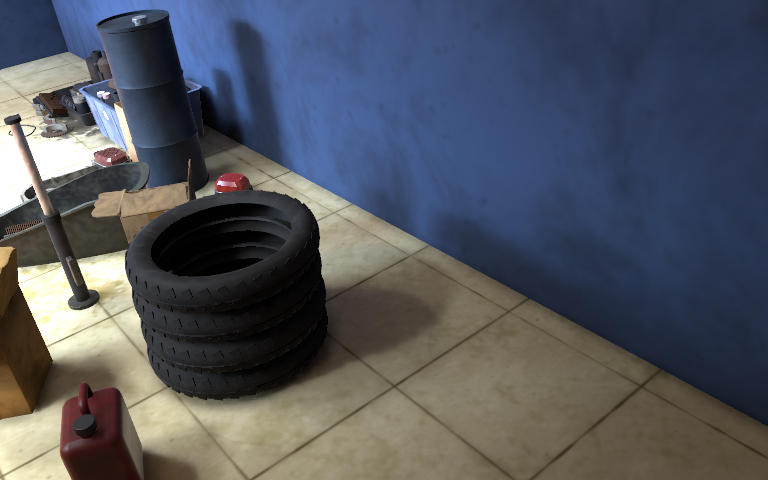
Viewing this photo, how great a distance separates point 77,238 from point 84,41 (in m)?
2.43

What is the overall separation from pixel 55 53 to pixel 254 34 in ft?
8.73

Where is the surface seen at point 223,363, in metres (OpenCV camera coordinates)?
(-0.367, 0.282, 1.613)

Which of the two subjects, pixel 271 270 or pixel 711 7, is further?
pixel 271 270

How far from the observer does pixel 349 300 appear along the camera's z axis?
1.99 m

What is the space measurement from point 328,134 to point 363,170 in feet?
0.65

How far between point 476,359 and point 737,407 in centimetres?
57.9

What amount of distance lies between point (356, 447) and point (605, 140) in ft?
2.79

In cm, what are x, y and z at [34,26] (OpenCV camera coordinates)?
(-219.5, -134.1, 443.5)

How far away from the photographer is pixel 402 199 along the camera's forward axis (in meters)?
2.22

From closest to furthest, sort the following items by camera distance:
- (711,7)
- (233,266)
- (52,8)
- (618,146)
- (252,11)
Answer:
(711,7)
(618,146)
(233,266)
(252,11)
(52,8)

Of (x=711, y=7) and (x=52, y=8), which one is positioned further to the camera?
(x=52, y=8)

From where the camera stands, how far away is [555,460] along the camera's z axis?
1.45m

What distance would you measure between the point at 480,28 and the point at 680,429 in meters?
1.00

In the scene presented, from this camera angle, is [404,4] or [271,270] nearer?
[271,270]

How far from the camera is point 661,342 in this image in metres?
1.61

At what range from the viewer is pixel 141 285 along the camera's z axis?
1.57 meters

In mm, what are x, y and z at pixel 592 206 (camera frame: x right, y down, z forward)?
(476, -76, 1611)

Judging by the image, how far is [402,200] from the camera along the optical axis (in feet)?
7.28

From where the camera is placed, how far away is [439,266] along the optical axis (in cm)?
209.4

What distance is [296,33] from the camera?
2.31 metres

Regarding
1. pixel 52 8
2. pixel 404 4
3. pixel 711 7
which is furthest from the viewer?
pixel 52 8

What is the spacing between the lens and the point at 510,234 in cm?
187.6
